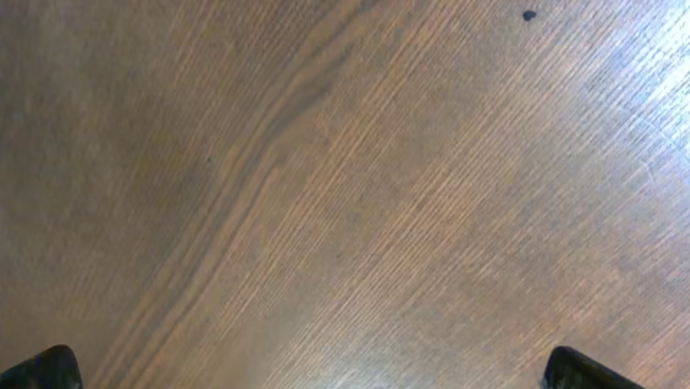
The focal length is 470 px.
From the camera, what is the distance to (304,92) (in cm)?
23.3

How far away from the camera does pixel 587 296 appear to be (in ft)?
0.84

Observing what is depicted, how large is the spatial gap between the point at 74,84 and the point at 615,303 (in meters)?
0.31

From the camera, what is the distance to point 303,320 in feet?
0.91

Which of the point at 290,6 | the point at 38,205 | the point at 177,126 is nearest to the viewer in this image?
the point at 290,6

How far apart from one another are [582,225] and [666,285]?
56 millimetres

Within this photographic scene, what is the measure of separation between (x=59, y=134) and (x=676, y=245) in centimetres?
33.0

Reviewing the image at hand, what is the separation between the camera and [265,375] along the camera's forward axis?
11.55 inches

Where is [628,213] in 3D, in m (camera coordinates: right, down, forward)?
(0.139, 0.010, 0.239)

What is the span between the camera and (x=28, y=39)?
236 millimetres

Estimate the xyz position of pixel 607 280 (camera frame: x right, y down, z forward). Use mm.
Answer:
(136, 45, 252)

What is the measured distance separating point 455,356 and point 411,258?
0.227 ft

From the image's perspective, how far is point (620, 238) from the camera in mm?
244

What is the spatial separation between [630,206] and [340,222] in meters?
0.14

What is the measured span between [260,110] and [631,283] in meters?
0.21

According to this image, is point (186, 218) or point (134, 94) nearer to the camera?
point (134, 94)

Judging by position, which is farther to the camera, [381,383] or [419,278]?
[381,383]

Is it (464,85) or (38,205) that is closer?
(464,85)

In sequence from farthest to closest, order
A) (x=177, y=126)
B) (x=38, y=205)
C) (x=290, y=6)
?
(x=38, y=205), (x=177, y=126), (x=290, y=6)

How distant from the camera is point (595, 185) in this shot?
0.775ft

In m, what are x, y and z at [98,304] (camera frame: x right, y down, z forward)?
(-0.160, 0.071, 0.287)

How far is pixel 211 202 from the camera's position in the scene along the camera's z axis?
25.7 cm

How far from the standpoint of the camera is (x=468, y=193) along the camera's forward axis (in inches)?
9.55
